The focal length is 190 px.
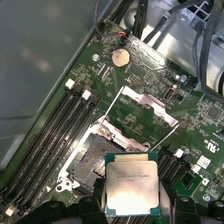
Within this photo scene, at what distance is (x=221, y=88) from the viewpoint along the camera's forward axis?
8.11 inches

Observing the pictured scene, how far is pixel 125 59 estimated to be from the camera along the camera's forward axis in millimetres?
202

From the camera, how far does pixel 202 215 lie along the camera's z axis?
10.0cm

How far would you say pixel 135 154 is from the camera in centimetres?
16.3

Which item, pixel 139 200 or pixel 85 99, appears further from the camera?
pixel 85 99

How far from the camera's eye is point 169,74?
206 mm

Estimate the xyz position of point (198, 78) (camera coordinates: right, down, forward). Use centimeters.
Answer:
(8.4, -3.2, 17.5)

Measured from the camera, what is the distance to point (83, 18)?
0.169 meters

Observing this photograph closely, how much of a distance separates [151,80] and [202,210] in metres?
0.139

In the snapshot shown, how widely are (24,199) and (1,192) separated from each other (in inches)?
0.97

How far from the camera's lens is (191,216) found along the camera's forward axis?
0.087m

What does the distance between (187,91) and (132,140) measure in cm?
8.4

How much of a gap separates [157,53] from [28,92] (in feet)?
0.454

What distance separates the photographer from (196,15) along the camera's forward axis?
0.210m

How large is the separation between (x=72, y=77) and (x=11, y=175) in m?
0.130

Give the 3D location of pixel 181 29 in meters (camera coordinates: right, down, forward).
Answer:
(0.084, -0.100, 0.218)

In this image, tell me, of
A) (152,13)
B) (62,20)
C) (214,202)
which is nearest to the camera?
(214,202)

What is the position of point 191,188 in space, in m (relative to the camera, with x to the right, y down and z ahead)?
(0.079, 0.076, 0.177)

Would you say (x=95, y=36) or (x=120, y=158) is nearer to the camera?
(x=120, y=158)

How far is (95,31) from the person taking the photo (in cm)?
20.8

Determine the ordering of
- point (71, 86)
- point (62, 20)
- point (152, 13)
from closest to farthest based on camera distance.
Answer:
1. point (62, 20)
2. point (71, 86)
3. point (152, 13)

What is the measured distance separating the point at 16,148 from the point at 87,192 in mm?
94

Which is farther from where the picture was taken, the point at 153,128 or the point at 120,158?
the point at 153,128
